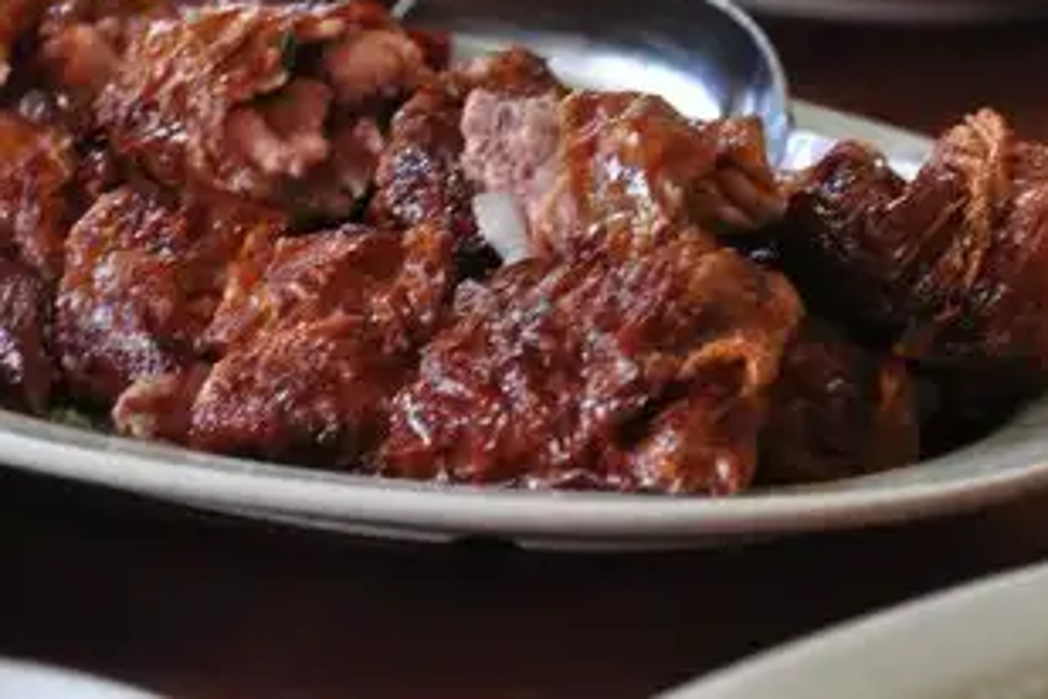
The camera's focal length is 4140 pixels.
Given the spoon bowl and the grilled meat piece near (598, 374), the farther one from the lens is the spoon bowl.
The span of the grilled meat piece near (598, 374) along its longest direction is 2 inches.
